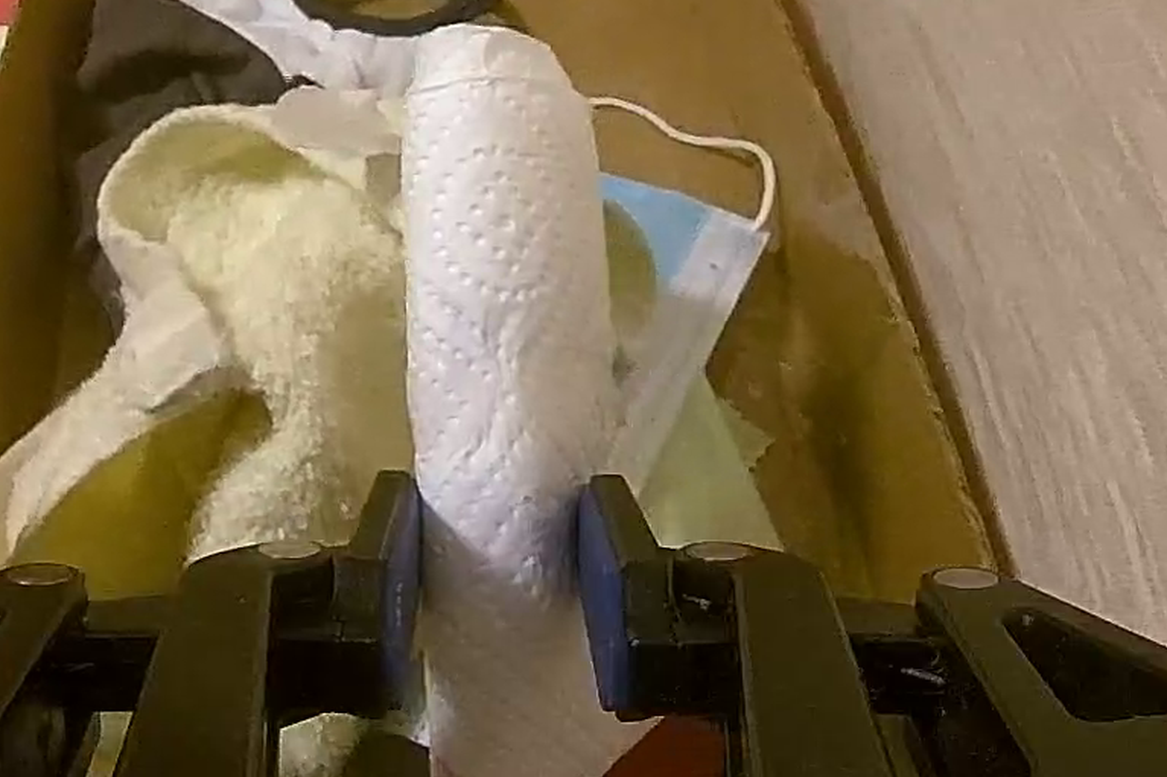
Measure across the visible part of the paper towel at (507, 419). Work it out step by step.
Actual span: about 2.6 cm
Endpoints: (412, 427), (618, 410)
Span in pixels = sqrt((618 - 412)^2 + (427 - 410)^2) = 207 px
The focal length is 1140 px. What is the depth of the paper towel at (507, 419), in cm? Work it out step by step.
Depth = focal length * actual span / span in pixels = 1140 * 2.6 / 207 = 14.3 cm
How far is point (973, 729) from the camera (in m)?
0.07
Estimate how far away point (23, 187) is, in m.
0.28
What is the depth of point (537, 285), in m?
0.14
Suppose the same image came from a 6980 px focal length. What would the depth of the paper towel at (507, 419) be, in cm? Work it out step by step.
Depth = focal length * actual span / span in pixels = 6980 * 2.6 / 207 = 87.7 cm
